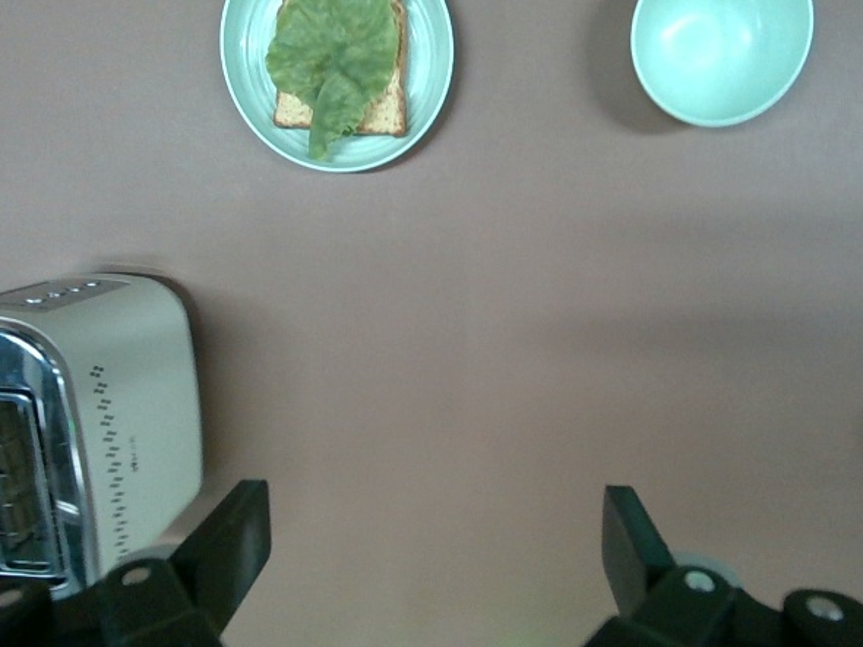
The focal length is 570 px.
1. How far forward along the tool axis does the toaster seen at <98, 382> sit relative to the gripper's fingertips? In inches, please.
10.2 inches
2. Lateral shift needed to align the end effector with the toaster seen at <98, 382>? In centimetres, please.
27.2 centimetres left
